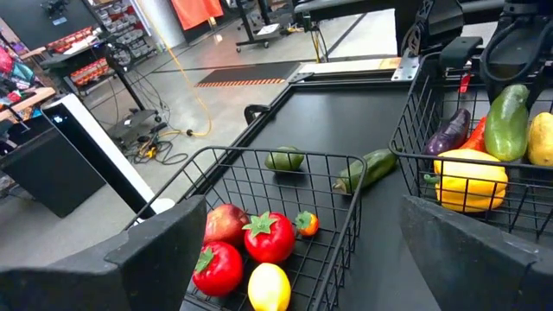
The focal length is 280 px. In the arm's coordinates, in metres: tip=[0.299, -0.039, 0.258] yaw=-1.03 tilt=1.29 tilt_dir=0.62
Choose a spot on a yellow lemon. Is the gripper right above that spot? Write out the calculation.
Yellow lemon: pixel (269, 285)
Spot straight below the gripper: below the picture
Error right in the picture ≈ -0.080 m
Error up in the picture ≈ 0.097 m
Picture right, in the arm's axes = (cos(yaw), sin(yaw)) = (cos(-1.03), sin(-1.03)) = (0.515, -0.857)
Picture up, in the arm's axes = (-sin(yaw), cos(yaw)) = (0.857, 0.515)
Move = error right × picture right + error up × picture up = -0.080 × (0.515, -0.857) + 0.097 × (0.857, 0.515) = (0.042, 0.119) m
Goal = tip + move = (0.299, -0.039) + (0.042, 0.119) = (0.341, 0.080) m
Length of the move = √(0.042² + 0.119²) = 0.126 m
Lined up (within 0.02 m)? 0.126 ≥ 0.02, so no
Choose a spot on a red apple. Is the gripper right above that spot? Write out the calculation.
Red apple: pixel (224, 222)
Spot straight below the gripper: below the picture
Error right in the picture ≈ -0.147 m
Error up in the picture ≈ 0.194 m
Picture right, in the arm's axes = (cos(yaw), sin(yaw)) = (cos(-1.03), sin(-1.03)) = (0.515, -0.857)
Picture up, in the arm's axes = (-sin(yaw), cos(yaw)) = (0.857, 0.515)
Move = error right × picture right + error up × picture up = -0.147 × (0.515, -0.857) + 0.194 × (0.857, 0.515) = (0.091, 0.226) m
Goal = tip + move = (0.299, -0.039) + (0.091, 0.226) = (0.390, 0.187) m
Length of the move = √(0.091² + 0.226²) = 0.244 m
Lined up (within 0.02 m)? 0.244 ≥ 0.02, so no
